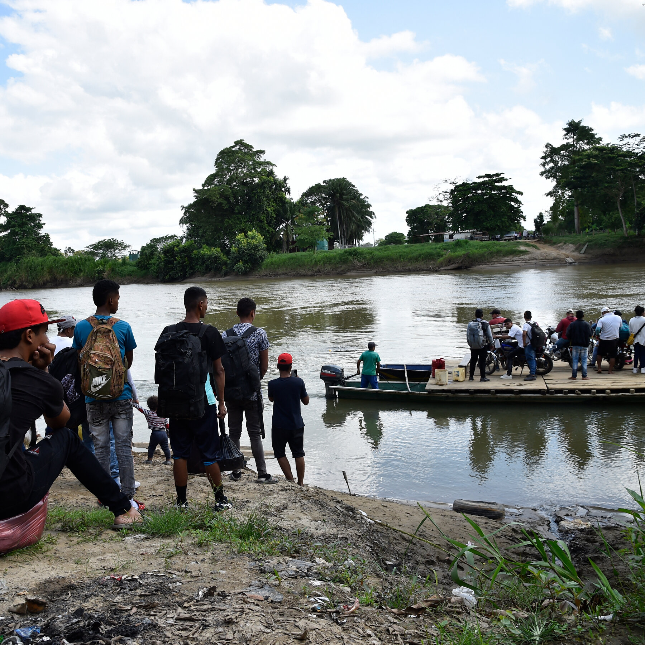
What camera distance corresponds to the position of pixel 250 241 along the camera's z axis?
6962 centimetres

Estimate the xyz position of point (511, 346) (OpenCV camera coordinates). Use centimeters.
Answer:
(453, 57, 1266)

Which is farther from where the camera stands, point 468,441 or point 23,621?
point 468,441

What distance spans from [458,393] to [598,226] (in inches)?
2389

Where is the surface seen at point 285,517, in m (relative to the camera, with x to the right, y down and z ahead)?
(-0.32, 1.68, 4.54)

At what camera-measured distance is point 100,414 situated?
173 inches

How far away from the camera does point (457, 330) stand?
22578 mm

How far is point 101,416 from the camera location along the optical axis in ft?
14.5

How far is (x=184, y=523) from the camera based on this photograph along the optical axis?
3982 mm

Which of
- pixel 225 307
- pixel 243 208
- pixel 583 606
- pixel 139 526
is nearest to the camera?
pixel 583 606

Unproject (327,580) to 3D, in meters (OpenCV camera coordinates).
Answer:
(0.03, 1.62, 3.32)

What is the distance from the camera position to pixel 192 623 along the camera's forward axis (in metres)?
2.66

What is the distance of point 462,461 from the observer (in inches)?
344

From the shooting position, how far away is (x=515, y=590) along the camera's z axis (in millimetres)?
3402

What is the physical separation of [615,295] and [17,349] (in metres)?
32.0

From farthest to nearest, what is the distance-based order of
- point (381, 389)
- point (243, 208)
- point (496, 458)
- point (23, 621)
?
point (243, 208) > point (381, 389) > point (496, 458) > point (23, 621)

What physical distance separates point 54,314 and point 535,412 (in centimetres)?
3581

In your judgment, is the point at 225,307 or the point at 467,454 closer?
the point at 467,454

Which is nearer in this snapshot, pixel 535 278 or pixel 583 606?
pixel 583 606

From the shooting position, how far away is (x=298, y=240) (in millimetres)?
76250

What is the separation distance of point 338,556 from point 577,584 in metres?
1.56

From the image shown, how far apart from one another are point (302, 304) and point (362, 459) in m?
27.9

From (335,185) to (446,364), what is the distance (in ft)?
223
